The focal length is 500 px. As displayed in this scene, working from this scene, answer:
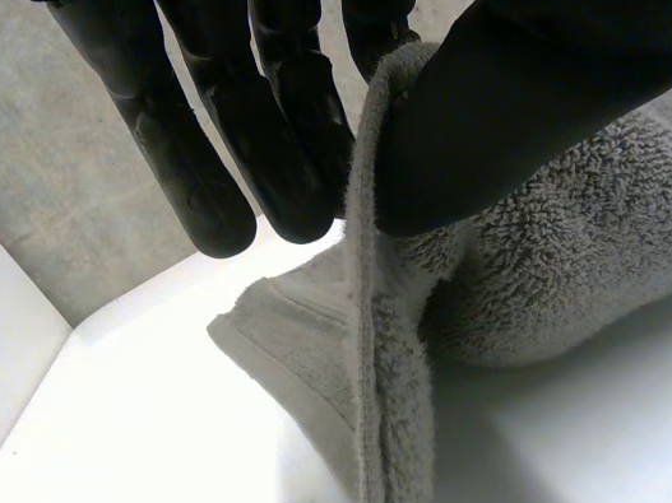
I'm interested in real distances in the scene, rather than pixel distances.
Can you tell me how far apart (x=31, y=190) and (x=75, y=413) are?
14.32 inches

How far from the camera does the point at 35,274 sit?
710mm

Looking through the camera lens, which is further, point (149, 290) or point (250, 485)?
point (149, 290)

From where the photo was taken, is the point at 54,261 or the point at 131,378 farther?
the point at 54,261

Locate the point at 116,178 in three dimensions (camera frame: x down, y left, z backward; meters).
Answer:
(-0.101, 0.303, -0.704)

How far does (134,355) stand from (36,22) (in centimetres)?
44.7

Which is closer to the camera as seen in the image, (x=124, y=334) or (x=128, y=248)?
(x=124, y=334)

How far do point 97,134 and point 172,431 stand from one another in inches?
19.18

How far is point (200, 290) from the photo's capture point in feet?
1.902

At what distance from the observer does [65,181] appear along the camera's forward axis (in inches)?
27.15

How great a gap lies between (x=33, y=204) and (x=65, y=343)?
0.192 metres

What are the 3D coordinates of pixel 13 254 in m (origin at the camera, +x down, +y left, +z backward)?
(0.003, 0.439, -0.697)

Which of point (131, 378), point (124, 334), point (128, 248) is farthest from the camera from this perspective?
point (128, 248)

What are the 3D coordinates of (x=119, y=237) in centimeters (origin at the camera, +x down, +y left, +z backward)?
(-2.0, 30.8, -72.6)

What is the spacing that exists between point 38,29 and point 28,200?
21.9cm

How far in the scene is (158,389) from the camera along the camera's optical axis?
413mm

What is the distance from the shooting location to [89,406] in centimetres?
45.3

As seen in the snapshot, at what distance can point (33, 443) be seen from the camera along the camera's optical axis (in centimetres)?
45.0

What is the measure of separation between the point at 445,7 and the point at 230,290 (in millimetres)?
535

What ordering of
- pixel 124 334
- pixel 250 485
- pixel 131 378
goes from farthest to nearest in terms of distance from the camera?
pixel 124 334
pixel 131 378
pixel 250 485

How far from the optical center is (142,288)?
0.721 meters

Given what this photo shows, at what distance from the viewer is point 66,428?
44.0cm

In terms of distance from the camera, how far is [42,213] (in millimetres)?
694
